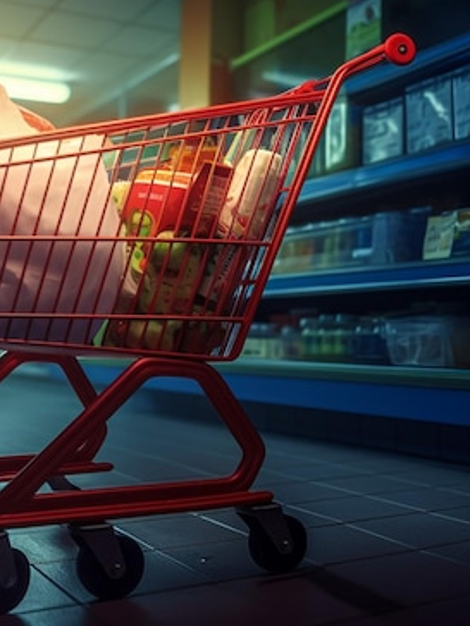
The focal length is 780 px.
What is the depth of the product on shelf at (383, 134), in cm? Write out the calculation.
Opposite edges: (382, 102), (382, 161)
True size ≈ 26.4 cm
Apparent size = 161 − 102 = 59 px
Distance = focal length × true size ÷ apparent size = 780 × 26.4 ÷ 59 = 349.0 cm
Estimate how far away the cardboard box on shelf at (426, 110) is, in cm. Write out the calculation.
Opposite edges: (428, 80), (429, 148)
True size ≈ 27.9 cm
Apparent size = √((429 − 428)² + (148 − 80)²) = 68 px
Distance = focal length × true size ÷ apparent size = 780 × 27.9 ÷ 68 = 320.0 cm
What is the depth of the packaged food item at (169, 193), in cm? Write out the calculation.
Opposite edges: (127, 185), (229, 185)
True size ≈ 18.6 cm
Apparent size = 229 − 127 = 102 px
Distance = focal length × true size ÷ apparent size = 780 × 18.6 ÷ 102 = 142.2 cm
